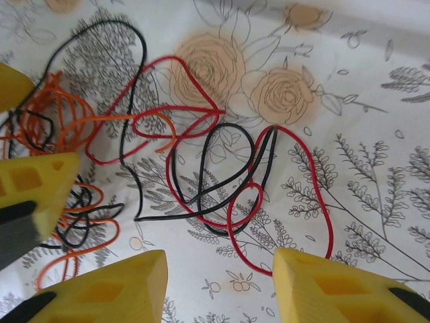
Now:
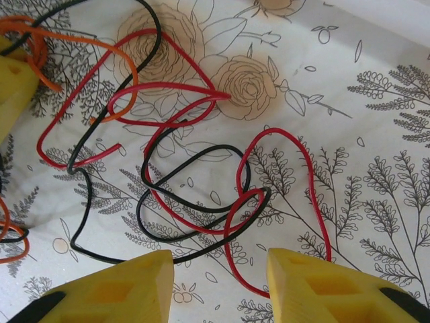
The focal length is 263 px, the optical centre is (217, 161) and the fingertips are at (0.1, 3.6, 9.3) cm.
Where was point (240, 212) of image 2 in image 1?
[288, 207]
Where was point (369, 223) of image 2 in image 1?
[416, 211]
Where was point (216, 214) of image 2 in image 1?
[266, 210]
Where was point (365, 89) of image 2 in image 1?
[399, 84]
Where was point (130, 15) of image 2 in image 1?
[180, 46]
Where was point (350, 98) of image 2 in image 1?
[385, 94]
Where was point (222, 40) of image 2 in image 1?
[259, 57]
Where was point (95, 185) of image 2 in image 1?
[160, 191]
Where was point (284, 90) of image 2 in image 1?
[320, 94]
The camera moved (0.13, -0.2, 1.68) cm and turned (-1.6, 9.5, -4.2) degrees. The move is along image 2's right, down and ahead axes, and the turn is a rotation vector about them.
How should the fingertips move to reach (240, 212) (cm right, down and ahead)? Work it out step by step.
Match in image 1: (288, 207)
Lens distortion: small
Corrected for the turn = (288, 207) rotated by (1.6, -9.5, 4.2) degrees = (240, 202)
Shift in y = 202 - 212 = -10 px
Pixels from centre = 202 - 161 = 41 px
Depth = (focal length * move down - pixels from centre * move ahead) / shift = (263 * (-0.2) - 41 * 1.68) / (-10) = (-52.6 - 68.88) / (-10) = -121.48 / (-10) = 12.1 cm
Right of the camera = (x - centre x) * depth / focal length = (240 - 217) * 12.1 / 263 = 1.1 cm
Down from the camera = (y - centre y) * depth / focal length = (212 - 161) * 12.1 / 263 = 2.3 cm
Offset = (right, down, depth) - fingertips = (1.1, 2.3, 12.1) - (0.1, 3.6, 9.3) = (1.0, -1.3, 2.8) cm
Is that point where the fingertips would close? no
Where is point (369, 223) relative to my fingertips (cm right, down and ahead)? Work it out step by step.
Match in image 1: (416, 211)
Lens distortion: small
Corrected for the turn = (416, 211) rotated by (1.6, -9.5, 4.2) degrees = (350, 210)
Shift in x = 350 - 369 = -19 px
Pixels from centre = 350 - 217 = 133 px
Depth = (focal length * move right - pixels from centre * move ahead) / shift = (263 * 0.13 - 133 * 1.68) / (-19) = (34.19 - 223.44) / (-19) = -189.25 / (-19) = 10.0 cm
Right of the camera ~ 5.9 cm
Down from the camera ~ 2.4 cm
Offset = (right, down, depth) - fingertips = (5.9, 2.4, 10.0) - (0.1, 3.6, 9.3) = (5.8, -1.2, 0.7) cm
Is that point where the fingertips would close? no
